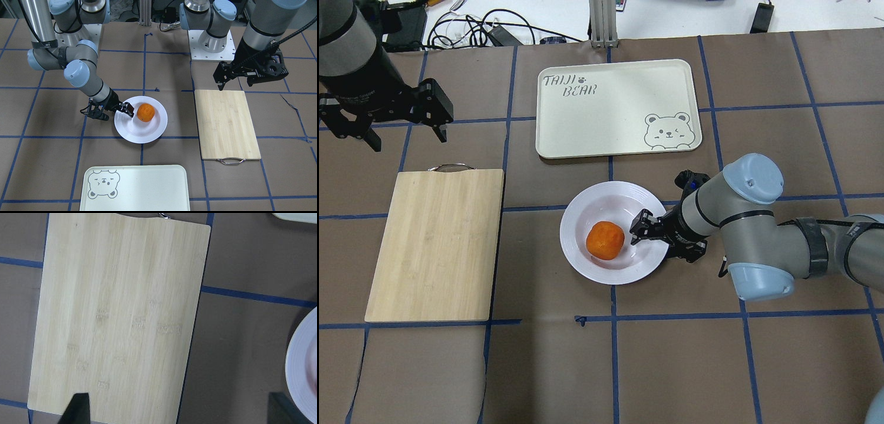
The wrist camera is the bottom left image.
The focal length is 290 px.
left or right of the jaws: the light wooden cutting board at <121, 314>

left

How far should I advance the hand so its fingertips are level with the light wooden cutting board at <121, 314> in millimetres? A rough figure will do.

295

